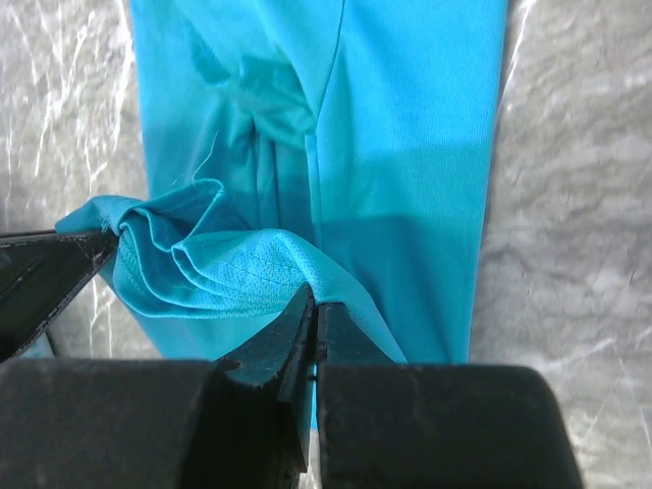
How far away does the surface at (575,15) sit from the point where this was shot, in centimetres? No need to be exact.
16 cm

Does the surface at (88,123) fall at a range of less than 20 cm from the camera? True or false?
false

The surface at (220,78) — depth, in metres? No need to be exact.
0.23 m

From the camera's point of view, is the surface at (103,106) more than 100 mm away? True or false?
true

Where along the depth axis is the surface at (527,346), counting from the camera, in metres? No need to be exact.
0.20 m

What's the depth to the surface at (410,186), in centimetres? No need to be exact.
20 cm

